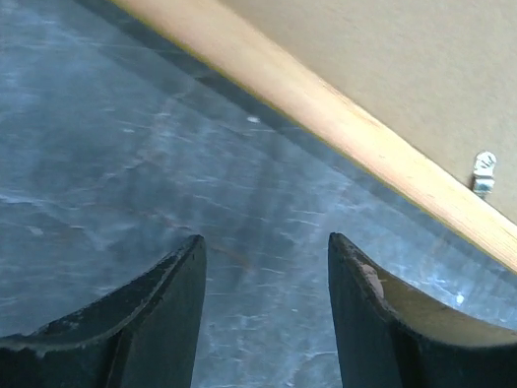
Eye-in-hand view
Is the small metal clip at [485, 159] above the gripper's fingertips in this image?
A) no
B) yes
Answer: B
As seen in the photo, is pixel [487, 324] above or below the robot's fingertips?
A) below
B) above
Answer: A
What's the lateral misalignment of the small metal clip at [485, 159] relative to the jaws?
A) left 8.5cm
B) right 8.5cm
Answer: B
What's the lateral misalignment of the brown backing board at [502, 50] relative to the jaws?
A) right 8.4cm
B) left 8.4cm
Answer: A
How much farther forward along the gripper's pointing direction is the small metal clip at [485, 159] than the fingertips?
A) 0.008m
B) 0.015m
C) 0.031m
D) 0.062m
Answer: C
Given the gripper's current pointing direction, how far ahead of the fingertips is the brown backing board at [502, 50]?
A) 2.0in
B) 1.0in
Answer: A
